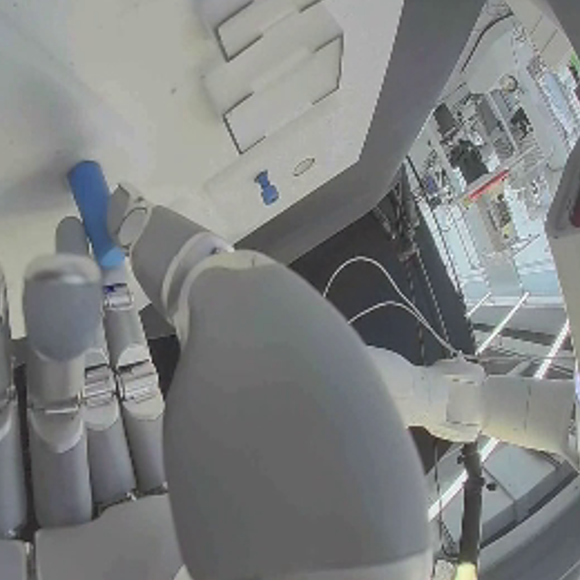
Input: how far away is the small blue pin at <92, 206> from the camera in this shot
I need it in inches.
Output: Close to 4.3 in.
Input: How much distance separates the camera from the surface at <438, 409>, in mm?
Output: Approximately 492 mm.
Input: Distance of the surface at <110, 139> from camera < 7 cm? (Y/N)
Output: N
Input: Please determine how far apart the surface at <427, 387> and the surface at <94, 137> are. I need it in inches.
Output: Around 20.8 in.
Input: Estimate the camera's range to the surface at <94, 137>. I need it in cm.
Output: About 11.4 cm.
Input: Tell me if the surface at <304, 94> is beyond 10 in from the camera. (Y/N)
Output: N
